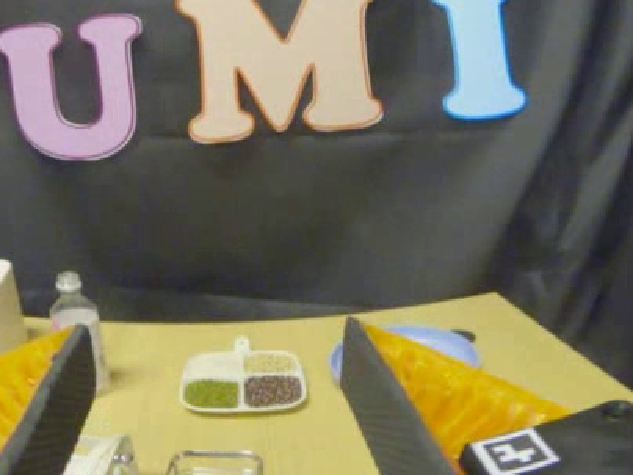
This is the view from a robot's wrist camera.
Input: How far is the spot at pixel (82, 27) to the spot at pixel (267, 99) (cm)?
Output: 39.9 cm
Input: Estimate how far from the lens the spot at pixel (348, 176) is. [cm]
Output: 92.4 cm
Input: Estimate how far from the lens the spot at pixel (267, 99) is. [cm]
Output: 88.3 cm
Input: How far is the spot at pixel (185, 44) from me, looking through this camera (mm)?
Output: 849 mm
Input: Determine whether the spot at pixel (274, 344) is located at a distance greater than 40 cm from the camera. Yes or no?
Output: yes
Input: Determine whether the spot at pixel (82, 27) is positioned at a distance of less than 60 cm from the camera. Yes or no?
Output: no
